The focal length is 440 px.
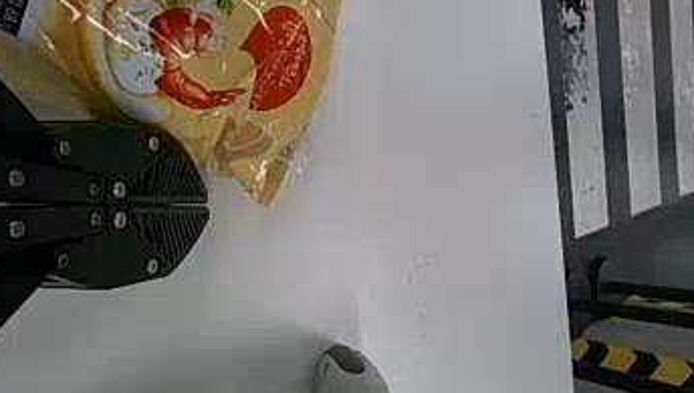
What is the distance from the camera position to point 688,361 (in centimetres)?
171.3

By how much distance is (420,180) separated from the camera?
0.314 metres

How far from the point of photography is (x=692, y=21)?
135.30 inches

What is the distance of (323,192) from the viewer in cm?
26.1

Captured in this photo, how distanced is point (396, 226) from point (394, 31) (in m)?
0.134

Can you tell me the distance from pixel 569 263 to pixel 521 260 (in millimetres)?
1926

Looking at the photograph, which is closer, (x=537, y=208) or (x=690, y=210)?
(x=537, y=208)

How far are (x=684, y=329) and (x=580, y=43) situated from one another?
1.424 meters

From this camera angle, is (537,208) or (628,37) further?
(628,37)

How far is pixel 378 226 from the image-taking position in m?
0.288

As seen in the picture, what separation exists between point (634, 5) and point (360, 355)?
10.610ft

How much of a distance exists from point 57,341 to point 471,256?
27.7 centimetres

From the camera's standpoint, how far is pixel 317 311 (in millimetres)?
256

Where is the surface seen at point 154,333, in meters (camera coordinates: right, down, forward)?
(-0.089, 0.063, 0.199)

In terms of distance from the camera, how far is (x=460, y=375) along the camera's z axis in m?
0.337

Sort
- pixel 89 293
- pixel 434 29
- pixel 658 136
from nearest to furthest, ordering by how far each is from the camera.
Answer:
pixel 89 293, pixel 434 29, pixel 658 136

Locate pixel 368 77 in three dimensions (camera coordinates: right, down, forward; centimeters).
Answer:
(1.4, -7.7, 28.5)

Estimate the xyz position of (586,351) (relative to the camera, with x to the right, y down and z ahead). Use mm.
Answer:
(1097, 715, 1999)

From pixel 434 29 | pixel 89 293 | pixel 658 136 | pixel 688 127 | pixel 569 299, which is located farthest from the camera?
pixel 688 127

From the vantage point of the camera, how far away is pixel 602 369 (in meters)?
1.211

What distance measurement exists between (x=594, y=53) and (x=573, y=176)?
27.36 inches

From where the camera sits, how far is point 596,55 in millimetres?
2305

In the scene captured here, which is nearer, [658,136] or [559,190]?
[559,190]
